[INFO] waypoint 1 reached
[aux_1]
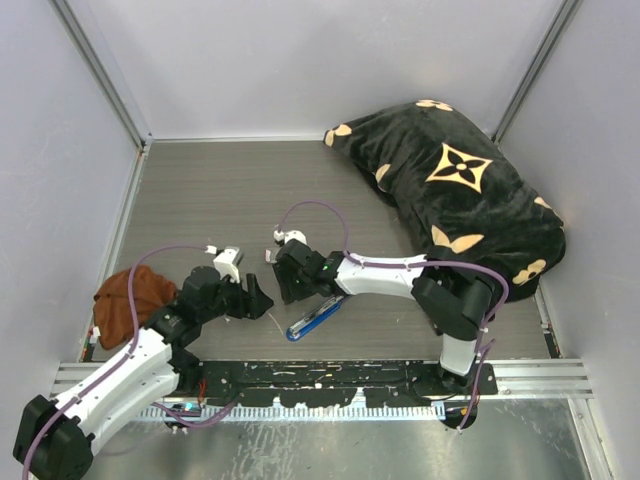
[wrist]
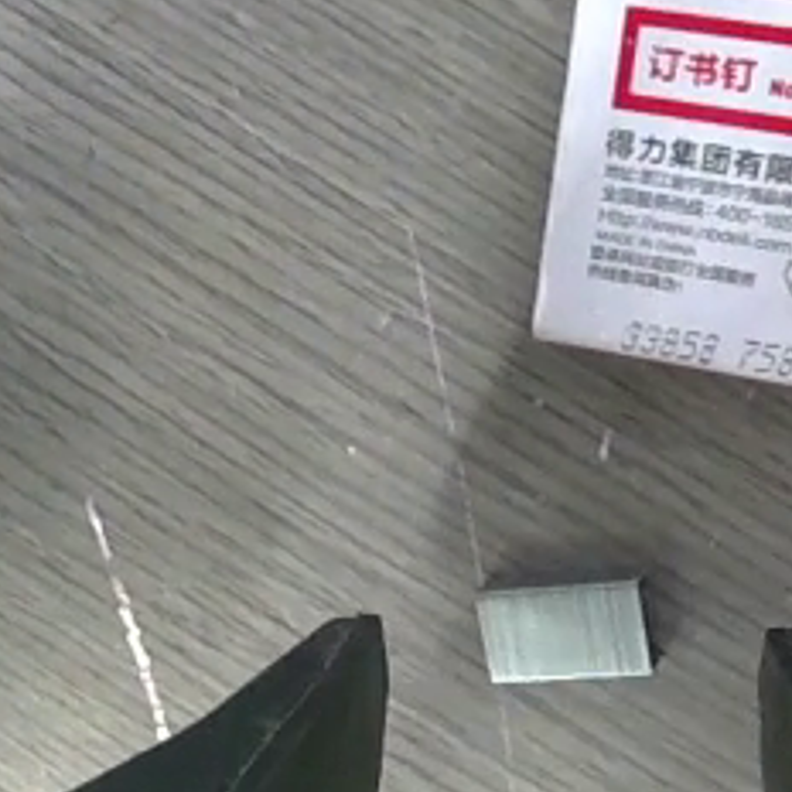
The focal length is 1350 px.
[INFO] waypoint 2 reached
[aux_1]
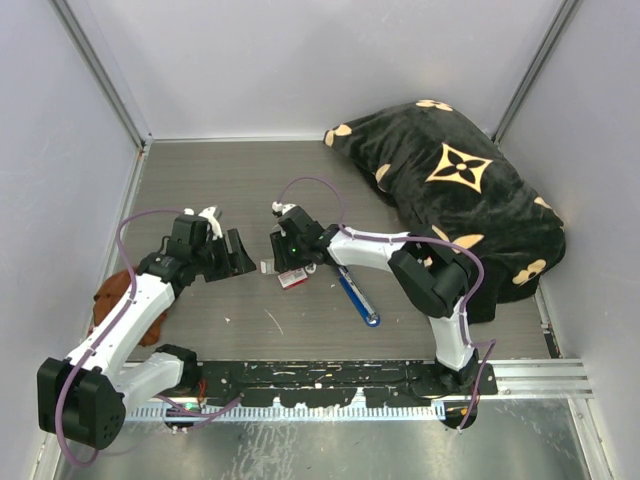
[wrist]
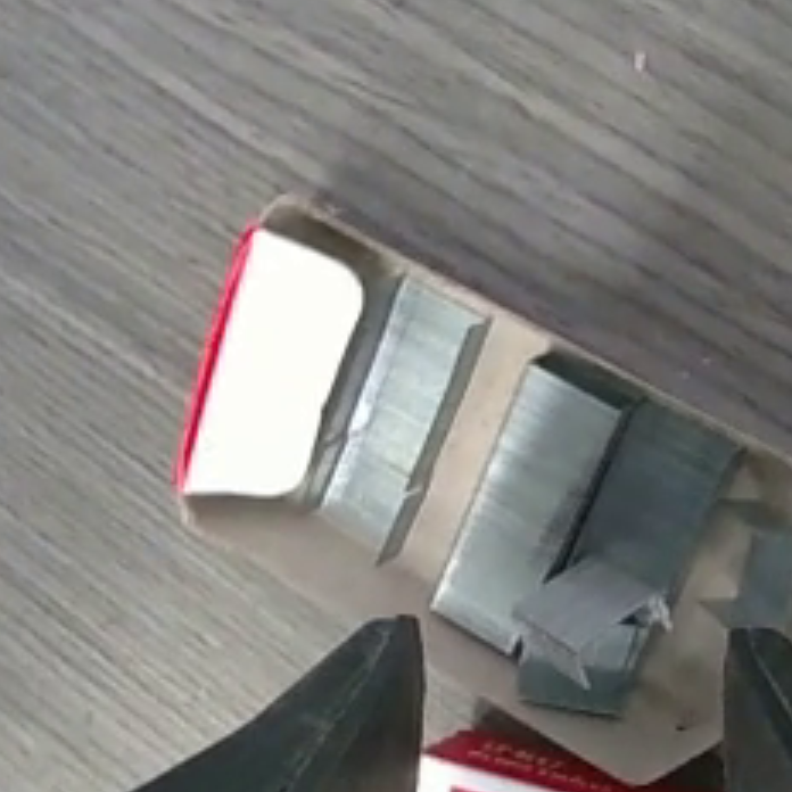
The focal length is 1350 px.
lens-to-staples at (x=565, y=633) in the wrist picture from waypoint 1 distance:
17.1 centimetres
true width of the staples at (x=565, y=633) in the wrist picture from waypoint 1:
1.4 centimetres
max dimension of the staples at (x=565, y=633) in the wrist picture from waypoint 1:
2.3 centimetres
